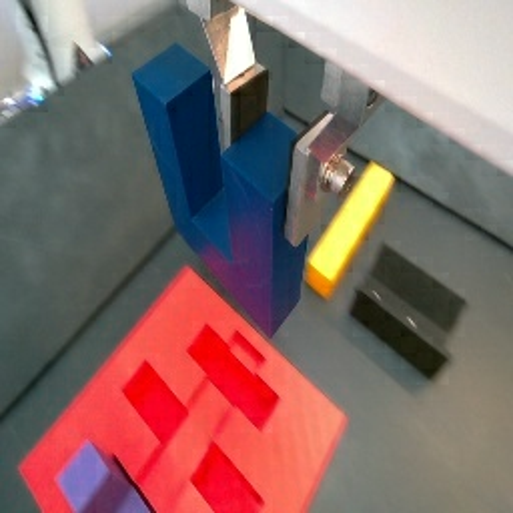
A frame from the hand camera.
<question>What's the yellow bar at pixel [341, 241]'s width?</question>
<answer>Something like 0.051m.</answer>
